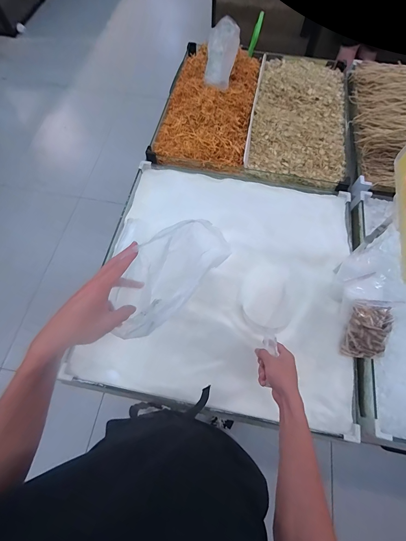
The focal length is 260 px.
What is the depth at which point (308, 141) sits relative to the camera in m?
0.990

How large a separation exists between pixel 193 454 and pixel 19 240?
1912 millimetres

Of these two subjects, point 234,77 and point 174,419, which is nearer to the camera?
point 174,419

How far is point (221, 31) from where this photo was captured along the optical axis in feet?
3.374

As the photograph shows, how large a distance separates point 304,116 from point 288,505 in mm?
1202

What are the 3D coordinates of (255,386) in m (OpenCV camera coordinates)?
(0.133, 0.292, 0.665)

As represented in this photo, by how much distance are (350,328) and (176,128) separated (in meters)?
0.917

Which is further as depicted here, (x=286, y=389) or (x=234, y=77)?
(x=234, y=77)

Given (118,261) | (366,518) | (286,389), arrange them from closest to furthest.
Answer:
(118,261) < (286,389) < (366,518)

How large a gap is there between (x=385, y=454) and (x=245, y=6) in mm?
2854

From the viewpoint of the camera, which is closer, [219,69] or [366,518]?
[219,69]

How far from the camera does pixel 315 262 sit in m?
0.765

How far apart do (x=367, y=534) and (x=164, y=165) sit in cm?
185.4

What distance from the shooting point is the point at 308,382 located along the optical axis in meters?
0.698

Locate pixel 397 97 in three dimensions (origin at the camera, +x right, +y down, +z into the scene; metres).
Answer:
(0.766, -0.679, 1.035)

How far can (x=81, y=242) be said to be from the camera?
6.121 ft

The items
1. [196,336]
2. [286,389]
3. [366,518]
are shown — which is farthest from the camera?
[366,518]

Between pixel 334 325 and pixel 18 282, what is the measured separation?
1871mm

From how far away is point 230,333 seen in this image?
2.271ft

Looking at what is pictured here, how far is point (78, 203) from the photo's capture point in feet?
6.128

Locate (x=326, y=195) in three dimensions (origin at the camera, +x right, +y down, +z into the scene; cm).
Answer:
(43.8, -26.8, 93.7)

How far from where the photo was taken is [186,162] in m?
1.020

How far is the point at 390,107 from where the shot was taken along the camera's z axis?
1025 mm
